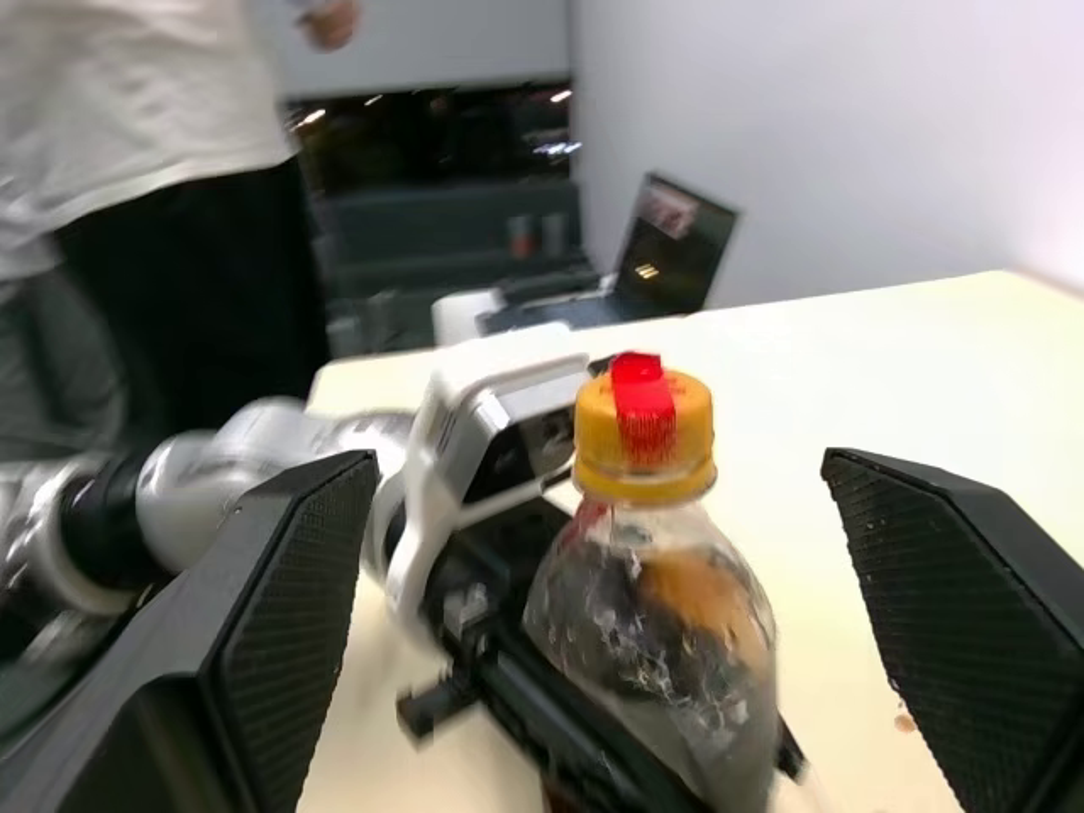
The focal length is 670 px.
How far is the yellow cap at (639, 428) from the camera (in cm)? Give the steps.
Real size: about 2.7 cm
Endpoints: (576, 428), (712, 428)
Apparent size = 712 - 576 = 136 px
Distance from the camera = focal length * real size / apparent size = 670 * 2.7 / 136 = 13.3 cm
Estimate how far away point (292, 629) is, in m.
0.07
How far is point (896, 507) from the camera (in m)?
0.09
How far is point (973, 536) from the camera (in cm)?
7.0
